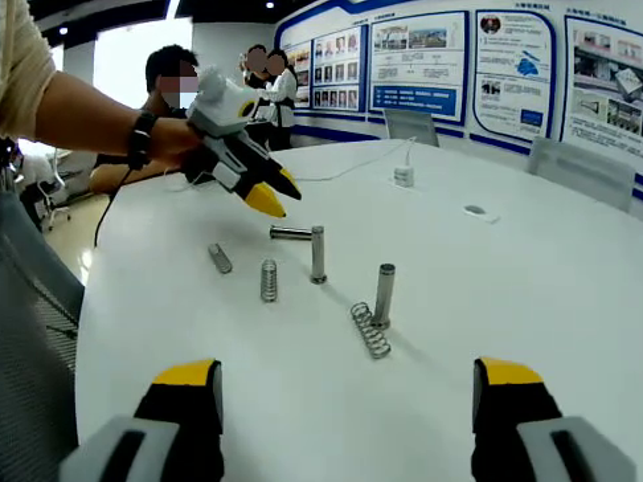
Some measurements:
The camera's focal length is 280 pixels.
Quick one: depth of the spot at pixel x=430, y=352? 0.190 metres
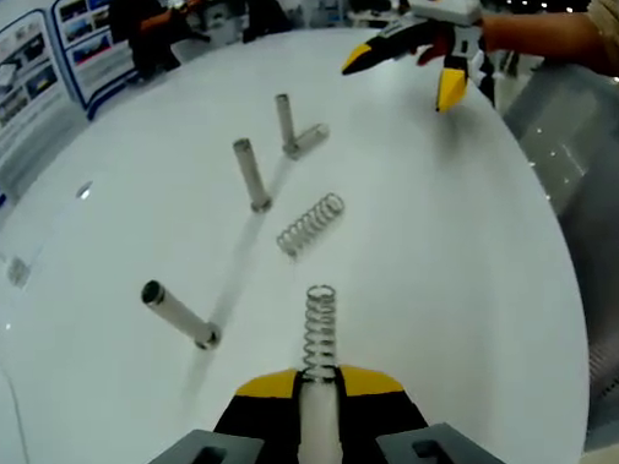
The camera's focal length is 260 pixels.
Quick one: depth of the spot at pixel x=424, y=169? 0.212 metres
